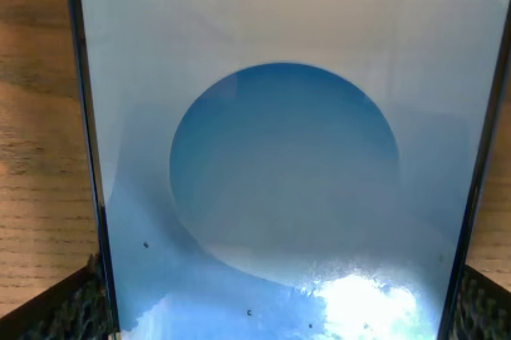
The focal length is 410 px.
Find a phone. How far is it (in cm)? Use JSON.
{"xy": [293, 42], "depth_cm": 7.0}
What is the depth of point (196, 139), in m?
0.08
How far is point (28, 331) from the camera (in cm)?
6.8
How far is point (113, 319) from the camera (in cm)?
9.1
